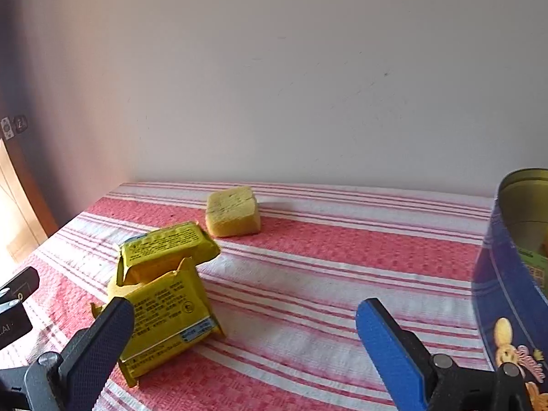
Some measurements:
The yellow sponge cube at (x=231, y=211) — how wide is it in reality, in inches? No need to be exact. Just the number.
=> 2
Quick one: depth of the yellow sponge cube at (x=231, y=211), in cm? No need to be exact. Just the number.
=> 29
